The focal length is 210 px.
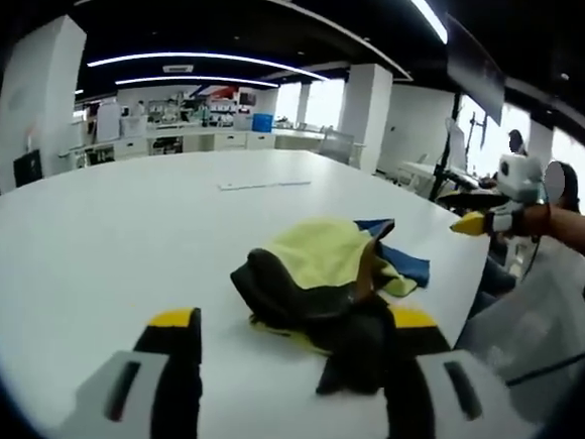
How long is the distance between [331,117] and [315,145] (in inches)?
109.76

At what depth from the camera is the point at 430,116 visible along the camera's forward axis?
150.77 inches

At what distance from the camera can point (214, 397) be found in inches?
4.83

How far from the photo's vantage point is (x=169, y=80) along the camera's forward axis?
4.781 m

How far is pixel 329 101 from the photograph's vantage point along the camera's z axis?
5.343 meters

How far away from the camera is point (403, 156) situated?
460.9 centimetres

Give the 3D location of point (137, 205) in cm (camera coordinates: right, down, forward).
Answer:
(-36.1, -3.4, 40.1)

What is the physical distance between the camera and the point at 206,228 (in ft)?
1.185

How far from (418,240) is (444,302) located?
199mm

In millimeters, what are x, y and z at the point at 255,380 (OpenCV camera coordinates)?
(-32, 142, 146)

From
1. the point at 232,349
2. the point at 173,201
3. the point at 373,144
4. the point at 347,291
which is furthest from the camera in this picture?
the point at 373,144

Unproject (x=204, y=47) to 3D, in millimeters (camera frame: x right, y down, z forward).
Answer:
(-2018, -3972, 3399)

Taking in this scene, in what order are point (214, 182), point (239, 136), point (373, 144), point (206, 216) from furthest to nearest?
point (373, 144) → point (239, 136) → point (214, 182) → point (206, 216)

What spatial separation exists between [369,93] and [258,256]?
4.803 m

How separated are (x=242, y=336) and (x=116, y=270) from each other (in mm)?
210

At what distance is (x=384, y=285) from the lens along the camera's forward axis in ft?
0.900

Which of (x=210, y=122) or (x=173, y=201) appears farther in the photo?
(x=210, y=122)

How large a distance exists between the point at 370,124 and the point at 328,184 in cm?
415.2

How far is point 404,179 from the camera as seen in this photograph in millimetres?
3057

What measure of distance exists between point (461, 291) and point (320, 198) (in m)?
0.418

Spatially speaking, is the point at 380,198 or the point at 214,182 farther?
the point at 380,198

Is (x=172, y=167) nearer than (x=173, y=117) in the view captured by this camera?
Yes

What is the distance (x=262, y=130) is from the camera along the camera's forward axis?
2.680 m
